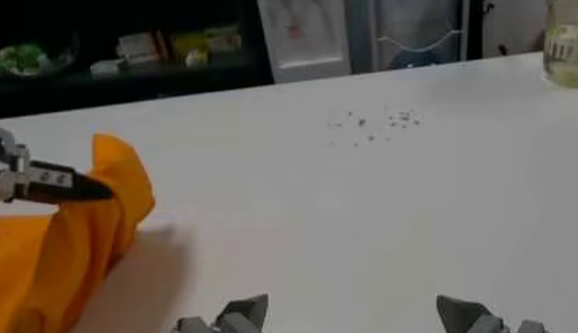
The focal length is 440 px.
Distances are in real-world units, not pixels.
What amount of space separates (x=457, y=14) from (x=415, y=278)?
1.738 meters

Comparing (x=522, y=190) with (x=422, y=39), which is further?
(x=422, y=39)

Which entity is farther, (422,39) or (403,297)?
(422,39)

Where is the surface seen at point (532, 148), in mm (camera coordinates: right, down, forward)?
(263, -19, 454)

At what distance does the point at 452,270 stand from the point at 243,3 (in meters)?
1.548

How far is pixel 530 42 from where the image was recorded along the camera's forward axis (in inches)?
74.63

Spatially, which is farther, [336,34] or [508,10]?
[508,10]

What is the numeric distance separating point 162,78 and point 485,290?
5.710ft

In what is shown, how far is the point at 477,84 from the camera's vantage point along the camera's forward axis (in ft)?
1.964

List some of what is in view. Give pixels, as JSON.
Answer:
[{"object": "T-shirt", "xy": [31, 274]}]

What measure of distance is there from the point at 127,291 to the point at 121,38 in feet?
5.851

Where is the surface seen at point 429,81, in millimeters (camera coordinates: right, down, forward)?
(203, -122, 630)

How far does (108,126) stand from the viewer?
0.696 meters

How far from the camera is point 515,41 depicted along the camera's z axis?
1904mm

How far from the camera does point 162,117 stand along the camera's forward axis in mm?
686

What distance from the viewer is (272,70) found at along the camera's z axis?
5.615ft

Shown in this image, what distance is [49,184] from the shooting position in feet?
0.941

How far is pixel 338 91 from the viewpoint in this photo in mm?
656
